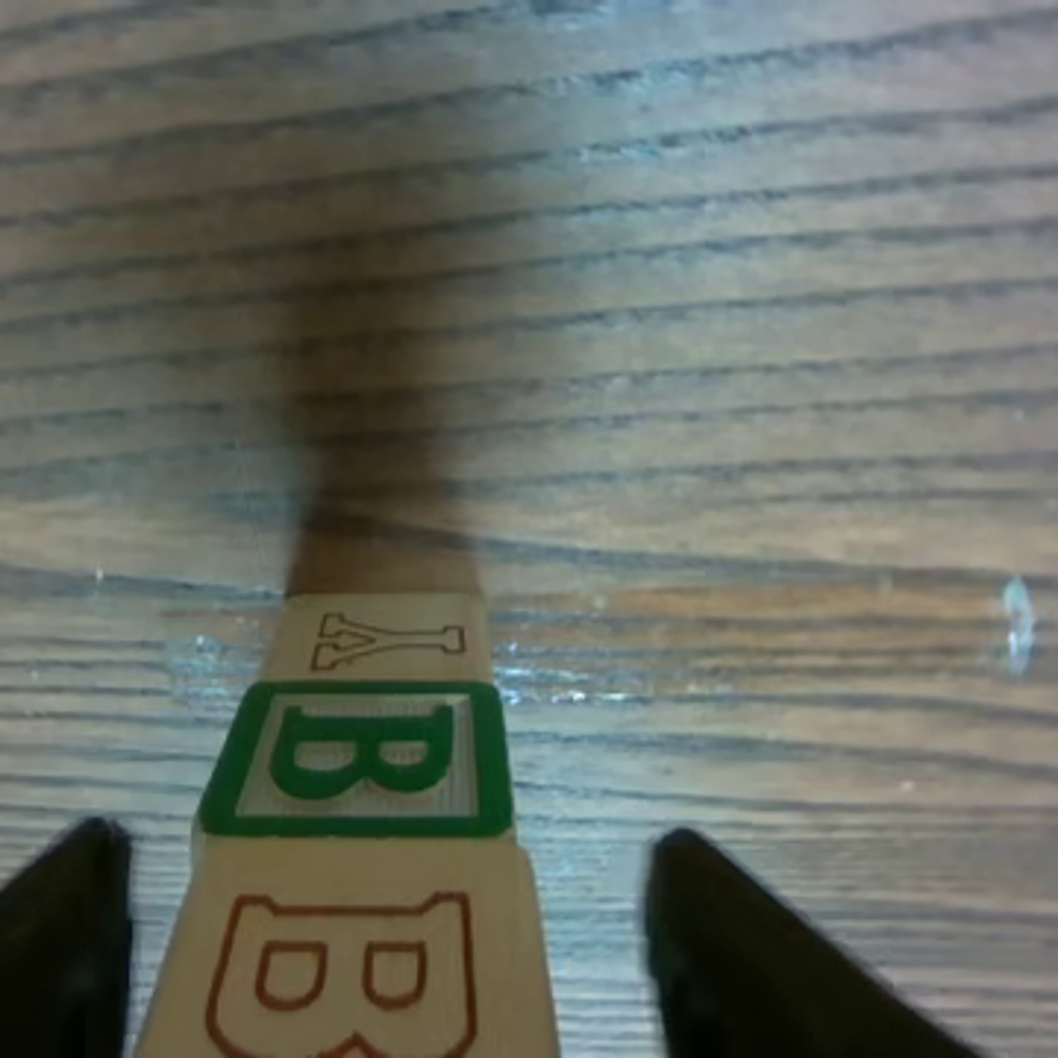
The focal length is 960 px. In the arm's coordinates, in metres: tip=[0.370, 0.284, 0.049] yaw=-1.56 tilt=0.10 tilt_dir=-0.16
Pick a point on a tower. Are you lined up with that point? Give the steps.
Tower: at (357, 853)
Where the gripper would land: (410, 641)
Error right in the image ~ -0.005 m
Error up in the image ~ 0.011 m, after correcting for the viewing angle (in raw pixels, the point is below the landing spot)
Image right, in the arm's axes = (cos(yaw), sin(yaw)) = (cos(-1.56), sin(-1.56)) = (0.011, -1.000)
Image up, in the arm's axes = (-sin(yaw), cos(yaw)) = (1.000, 0.011)
Move = error right * image right + error up * image up = -0.005 * (0.011, -1.000) + 0.011 * (1.000, 0.011) = (0.011, 0.005) m
Target = tip + move = (0.370, 0.284) + (0.011, 0.005) = (0.381, 0.289) m
Length of the move = sqrt(0.011**2 + 0.005**2) = 0.012 m
Lined up (within 0.02 m)? 0.012 < 0.02, so yes
